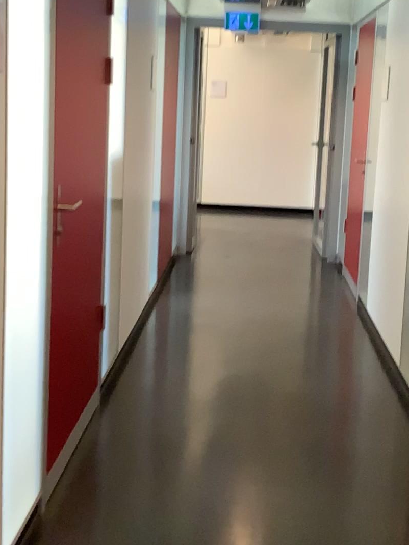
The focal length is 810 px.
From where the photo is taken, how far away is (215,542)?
277cm

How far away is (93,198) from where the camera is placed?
11.2 ft

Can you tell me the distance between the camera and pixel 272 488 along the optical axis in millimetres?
3142

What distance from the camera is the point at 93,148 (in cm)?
333

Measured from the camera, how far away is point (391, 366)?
4.57 metres

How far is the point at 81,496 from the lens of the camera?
10.1 feet

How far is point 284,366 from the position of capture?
4524 millimetres

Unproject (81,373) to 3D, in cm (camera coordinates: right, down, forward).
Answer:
(-52, 43, 352)

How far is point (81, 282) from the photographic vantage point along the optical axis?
11.2 ft

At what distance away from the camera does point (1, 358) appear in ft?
7.66

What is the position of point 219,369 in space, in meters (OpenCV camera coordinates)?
(0.08, 0.52, 4.45)
